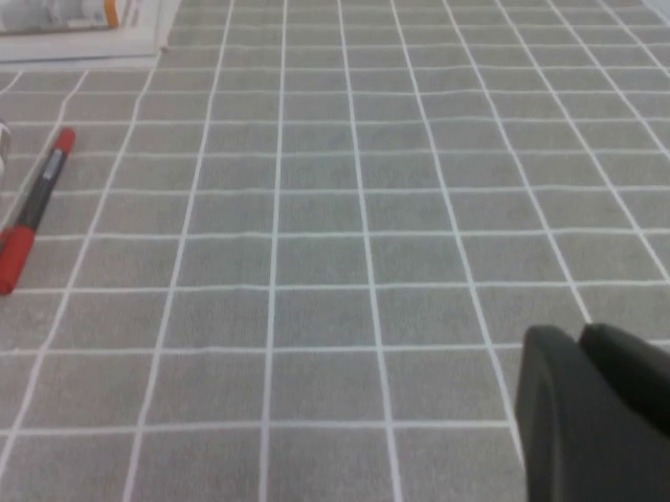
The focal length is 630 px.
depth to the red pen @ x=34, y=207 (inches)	13.3
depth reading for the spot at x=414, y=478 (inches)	9.0
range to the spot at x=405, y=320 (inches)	11.3
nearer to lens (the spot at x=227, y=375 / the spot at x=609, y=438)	spot at x=609, y=438
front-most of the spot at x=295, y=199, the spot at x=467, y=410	spot at x=467, y=410
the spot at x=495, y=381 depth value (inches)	10.3
